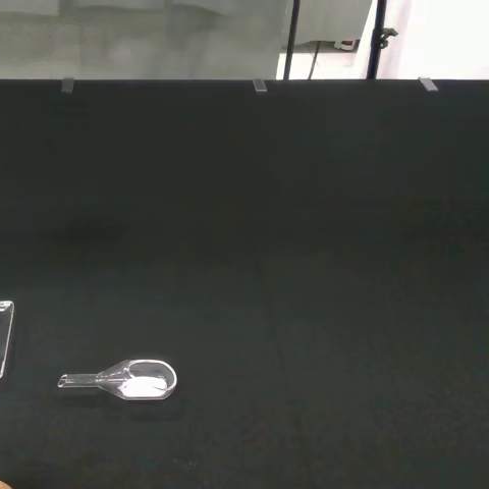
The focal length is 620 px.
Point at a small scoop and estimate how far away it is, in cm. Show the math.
Pixel: (132, 379)
Endpoints: (59, 379), (176, 379)
Apparent size = 176 - 59 = 117 px
Actual size ~ 10.7 cm
Depth = focal length * actual size / apparent size = 620 * 10.7 / 117 = 56.7 cm
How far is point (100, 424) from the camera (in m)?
0.54
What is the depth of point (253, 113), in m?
0.95
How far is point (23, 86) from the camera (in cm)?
98.3
